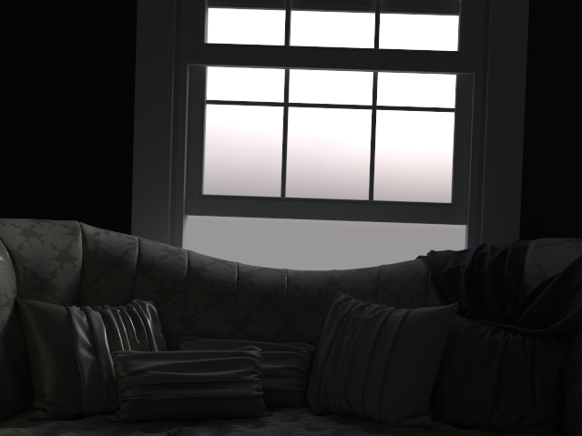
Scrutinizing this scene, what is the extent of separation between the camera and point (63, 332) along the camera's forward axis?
9.69 feet

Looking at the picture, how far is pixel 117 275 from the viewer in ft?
10.8

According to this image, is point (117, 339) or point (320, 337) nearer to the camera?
point (117, 339)

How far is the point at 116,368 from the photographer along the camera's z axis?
2866 mm

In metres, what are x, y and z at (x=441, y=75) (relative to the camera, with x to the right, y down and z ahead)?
(0.73, -0.69, 3.89)

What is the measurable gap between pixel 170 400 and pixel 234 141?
5.14 ft

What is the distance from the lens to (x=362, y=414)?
9.37ft

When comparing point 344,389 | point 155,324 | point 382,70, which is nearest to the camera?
point 344,389

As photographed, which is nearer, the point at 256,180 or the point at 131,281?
the point at 131,281

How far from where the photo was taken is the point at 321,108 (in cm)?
395

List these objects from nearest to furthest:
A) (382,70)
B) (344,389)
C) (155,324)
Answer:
(344,389) < (155,324) < (382,70)

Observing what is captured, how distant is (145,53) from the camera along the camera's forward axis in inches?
154

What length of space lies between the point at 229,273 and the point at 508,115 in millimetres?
1504

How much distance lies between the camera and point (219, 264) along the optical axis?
3.45 metres

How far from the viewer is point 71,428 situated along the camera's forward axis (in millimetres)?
2694

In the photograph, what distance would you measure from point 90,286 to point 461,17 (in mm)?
2082

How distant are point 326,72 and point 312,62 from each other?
0.35 ft

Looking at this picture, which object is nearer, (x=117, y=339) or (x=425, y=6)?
(x=117, y=339)

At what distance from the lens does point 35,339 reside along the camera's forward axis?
2955mm

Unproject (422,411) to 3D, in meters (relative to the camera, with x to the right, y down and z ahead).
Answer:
(0.47, 0.69, 2.83)

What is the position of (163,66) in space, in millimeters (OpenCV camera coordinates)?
(-597, -711, 3914)

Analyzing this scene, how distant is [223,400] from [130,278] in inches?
29.5

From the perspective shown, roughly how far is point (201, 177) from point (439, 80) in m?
1.24
